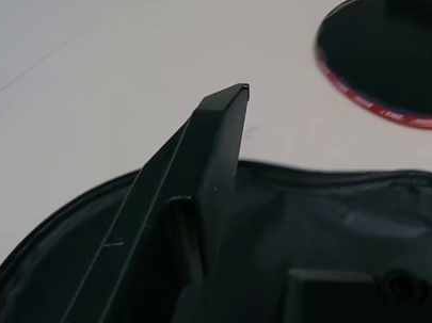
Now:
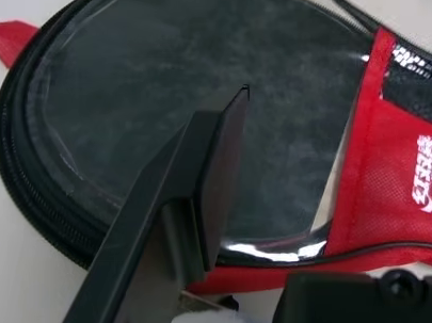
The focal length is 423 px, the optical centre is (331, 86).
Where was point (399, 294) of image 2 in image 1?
on the gripper
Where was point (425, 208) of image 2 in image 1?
out of view
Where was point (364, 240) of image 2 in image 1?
out of view
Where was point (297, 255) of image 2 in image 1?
out of view
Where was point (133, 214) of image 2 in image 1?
on the gripper
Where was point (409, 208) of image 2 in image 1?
out of view
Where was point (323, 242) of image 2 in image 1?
out of view
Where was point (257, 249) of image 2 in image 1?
out of view
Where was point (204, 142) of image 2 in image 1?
on the gripper
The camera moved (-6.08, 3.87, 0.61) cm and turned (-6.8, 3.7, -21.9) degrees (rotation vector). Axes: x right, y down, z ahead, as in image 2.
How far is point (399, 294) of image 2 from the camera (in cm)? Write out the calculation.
In image 1: it moves with the camera, so can't triangulate
Estimated depth ≈ 6.0 cm
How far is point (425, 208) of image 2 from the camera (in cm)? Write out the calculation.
In image 1: out of view, so can't triangulate
Estimated depth ≈ 17.6 cm
